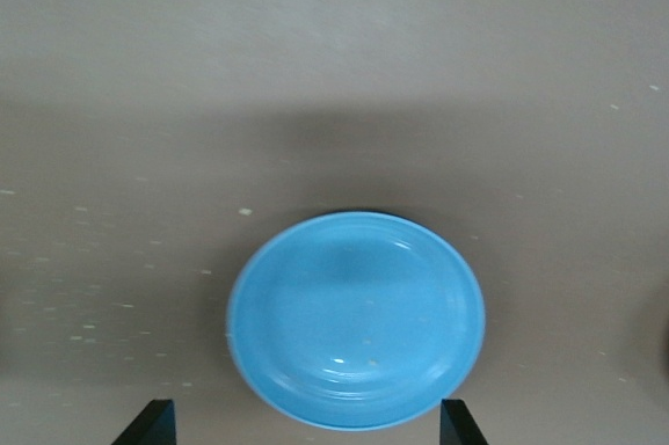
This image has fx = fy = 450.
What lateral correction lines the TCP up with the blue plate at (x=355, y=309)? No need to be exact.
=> 1 inch to the right.
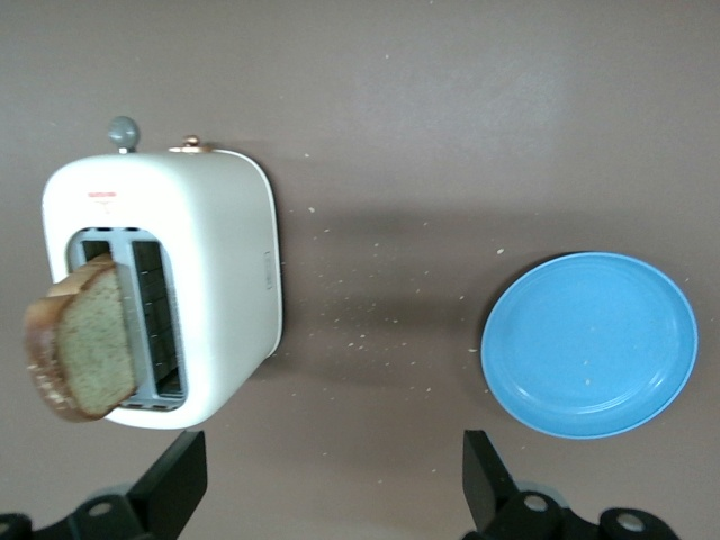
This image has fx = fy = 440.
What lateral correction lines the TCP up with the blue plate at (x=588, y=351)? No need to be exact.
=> 9 inches to the right.
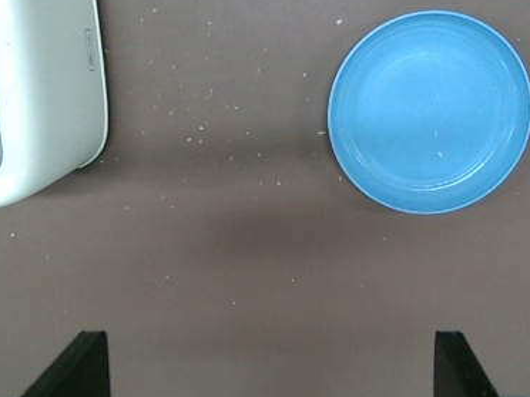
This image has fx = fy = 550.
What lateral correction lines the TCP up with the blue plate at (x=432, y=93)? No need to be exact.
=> 5 inches to the right.
